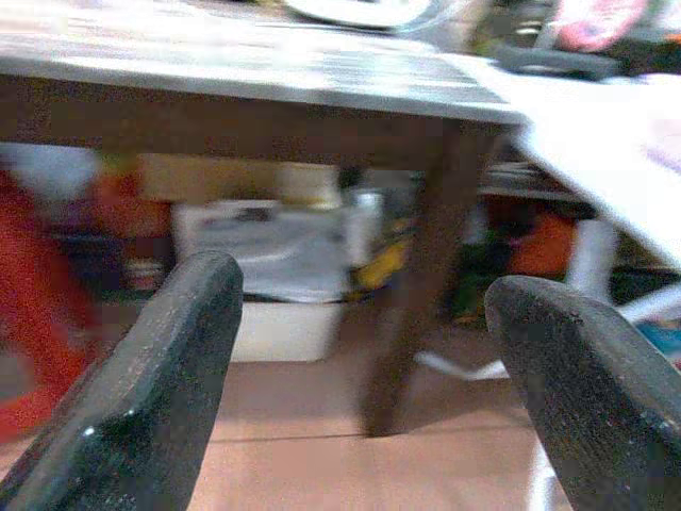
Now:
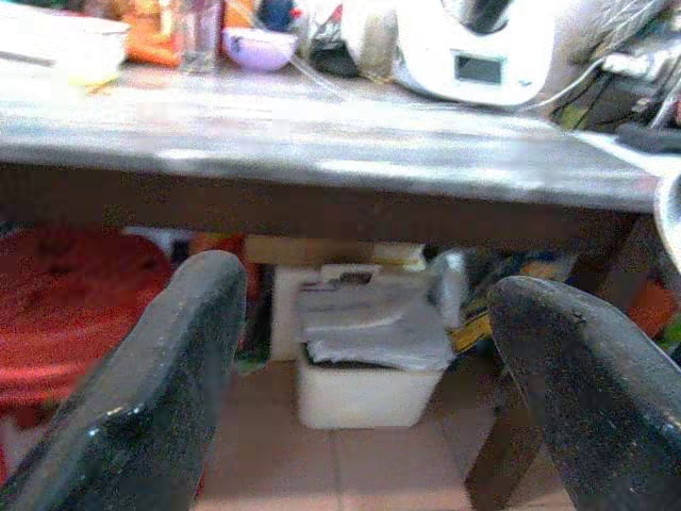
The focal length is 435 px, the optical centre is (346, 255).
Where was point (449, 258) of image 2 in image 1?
[359, 197]
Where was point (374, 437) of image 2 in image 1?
[277, 369]
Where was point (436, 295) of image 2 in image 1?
[342, 233]
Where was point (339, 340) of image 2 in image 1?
hidden
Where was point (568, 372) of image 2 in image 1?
on the gripper
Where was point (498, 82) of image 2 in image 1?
[374, 2]
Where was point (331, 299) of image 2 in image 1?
[228, 234]
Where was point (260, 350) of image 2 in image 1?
hidden
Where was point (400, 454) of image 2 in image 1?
[300, 385]
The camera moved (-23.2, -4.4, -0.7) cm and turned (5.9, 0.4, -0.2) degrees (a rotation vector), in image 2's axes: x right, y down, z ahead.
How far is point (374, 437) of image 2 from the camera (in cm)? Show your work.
Same point in image 1: (277, 369)
Lens distortion: small
With the camera's turn undone = (277, 369) rotated by (-5.9, -0.4, 0.2) degrees = (271, 418)
Disparity in x = 271 - 374 = -103 px
Pixels from centre = 271 - 346 = -75 px
Depth = (focal length * move right - pixels from centre * move ahead) / disparity = (435 * (-23.2) - (-75) * (-0.7)) / (-103) = (-10092 - 52.5) / (-103) = -10144.5 / (-103) = 98.5 cm
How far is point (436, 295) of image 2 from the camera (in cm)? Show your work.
Same point in image 1: (342, 233)
Lens distortion: small
With the camera's turn undone = (342, 233) rotated by (-5.9, -0.4, 0.2) degrees = (339, 278)
Disparity in x = 339 - 436 = -97 px
Pixels from centre = 339 - 346 = -7 px
Depth = (focal length * move right - pixels from centre * move ahead) / disparity = (435 * (-23.2) - (-7) * (-0.7)) / (-97) = (-10092 - 4.9) / (-97) = -10096.9 / (-97) = 104.1 cm
